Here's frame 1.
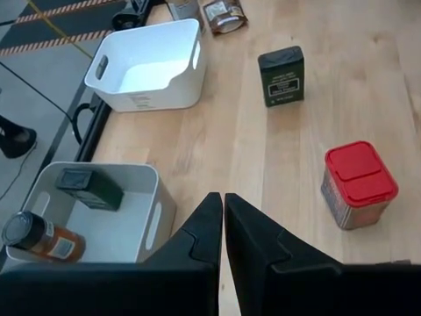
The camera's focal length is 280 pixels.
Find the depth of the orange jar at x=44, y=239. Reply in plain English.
Somewhere near 33.5 cm.

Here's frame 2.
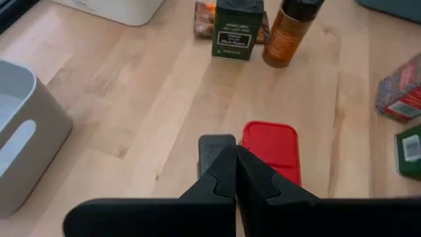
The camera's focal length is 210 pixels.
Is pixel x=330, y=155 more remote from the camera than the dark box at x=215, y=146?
yes

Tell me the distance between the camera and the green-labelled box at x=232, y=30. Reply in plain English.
Depth: 27.1 cm.

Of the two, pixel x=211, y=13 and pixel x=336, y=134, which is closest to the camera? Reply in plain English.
The nearer one is pixel x=336, y=134.

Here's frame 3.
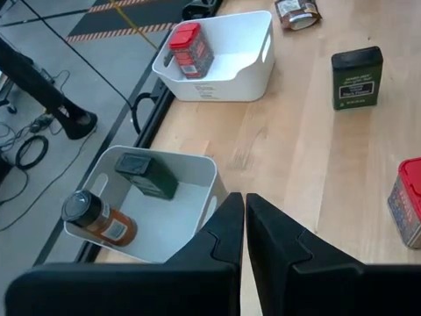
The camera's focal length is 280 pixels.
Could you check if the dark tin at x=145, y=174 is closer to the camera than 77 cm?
yes

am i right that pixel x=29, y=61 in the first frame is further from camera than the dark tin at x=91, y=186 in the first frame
yes

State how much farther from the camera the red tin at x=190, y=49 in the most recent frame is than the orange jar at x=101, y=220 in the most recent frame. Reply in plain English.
Roughly 14.4 cm farther from the camera.

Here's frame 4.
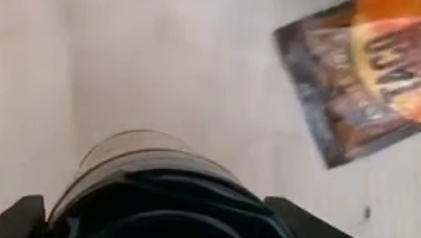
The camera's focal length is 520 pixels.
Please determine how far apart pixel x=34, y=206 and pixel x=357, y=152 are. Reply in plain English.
My estimate is 22.6 cm.

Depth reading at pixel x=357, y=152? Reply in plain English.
The depth is 29.2 cm.

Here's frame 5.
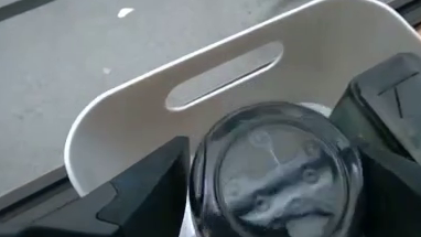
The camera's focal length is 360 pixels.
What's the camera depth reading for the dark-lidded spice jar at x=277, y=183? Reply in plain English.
About 7.9 cm.

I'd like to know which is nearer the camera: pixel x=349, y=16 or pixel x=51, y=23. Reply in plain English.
Pixel x=349, y=16 is closer.

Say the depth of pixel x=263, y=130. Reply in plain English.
Looks like 8.3 cm.

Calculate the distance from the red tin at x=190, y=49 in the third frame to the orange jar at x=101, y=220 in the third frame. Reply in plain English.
It's about 32.4 cm.

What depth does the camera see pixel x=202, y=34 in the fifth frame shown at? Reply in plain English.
Estimated at 126.6 cm.

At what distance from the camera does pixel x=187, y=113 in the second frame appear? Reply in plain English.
27.5 cm, roughly.

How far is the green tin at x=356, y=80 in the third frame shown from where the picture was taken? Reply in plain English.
Close to 36.6 cm.

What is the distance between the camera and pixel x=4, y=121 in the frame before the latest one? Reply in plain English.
Roughly 26.6 cm from the viewpoint.

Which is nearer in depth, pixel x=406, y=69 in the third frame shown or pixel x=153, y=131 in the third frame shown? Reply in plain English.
pixel x=406, y=69 in the third frame shown

